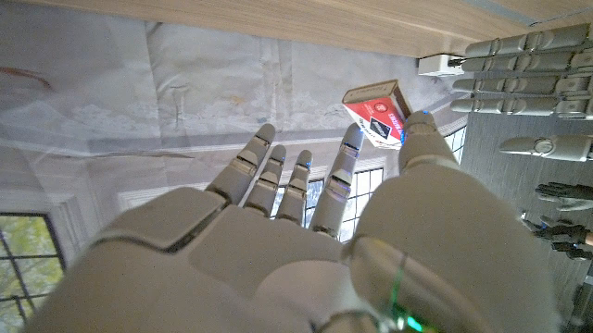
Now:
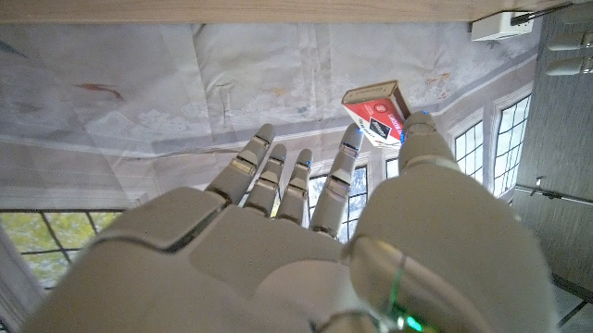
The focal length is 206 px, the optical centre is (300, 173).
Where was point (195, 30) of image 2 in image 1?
[150, 28]
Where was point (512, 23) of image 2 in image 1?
[449, 64]
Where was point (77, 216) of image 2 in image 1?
out of view
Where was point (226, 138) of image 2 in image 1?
[177, 142]
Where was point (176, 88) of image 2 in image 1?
[122, 84]
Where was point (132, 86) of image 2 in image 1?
[67, 76]
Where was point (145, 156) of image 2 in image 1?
[76, 155]
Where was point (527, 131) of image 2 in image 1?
[465, 157]
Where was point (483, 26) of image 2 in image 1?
[427, 63]
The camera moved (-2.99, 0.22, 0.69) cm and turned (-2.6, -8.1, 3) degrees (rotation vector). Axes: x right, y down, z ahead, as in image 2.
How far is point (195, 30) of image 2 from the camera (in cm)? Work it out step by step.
Match in image 1: (150, 28)
Lens distortion: small, but non-square pixels can throw off triangulation
Estimated depth ≈ 35.8 cm
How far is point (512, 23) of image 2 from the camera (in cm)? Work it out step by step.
Match in image 1: (449, 64)
Lens distortion: small, but non-square pixels can throw off triangulation
Estimated depth ≈ 53.5 cm
